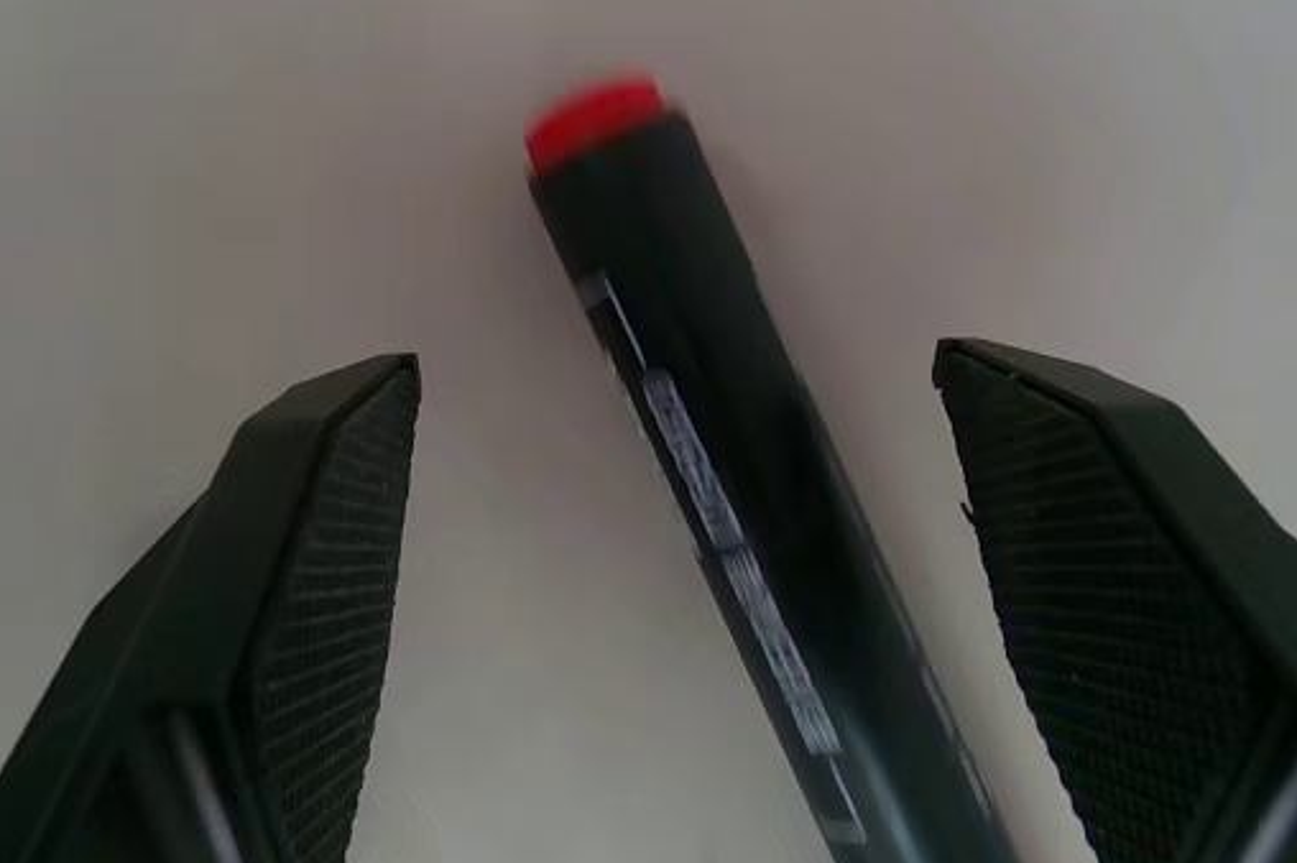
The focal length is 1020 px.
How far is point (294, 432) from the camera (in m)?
0.075
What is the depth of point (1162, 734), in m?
0.065
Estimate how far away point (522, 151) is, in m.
0.124
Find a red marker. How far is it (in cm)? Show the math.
Location: (746, 504)
Endpoints: (698, 550), (848, 483)
Size in the image = sqrt((848 - 698)**2 + (550 - 483)**2) = 164 px
Physical size ~ 1.8 cm
Distance = focal length * physical size / size in the image = 1020 * 1.8 / 164 = 11.2 cm
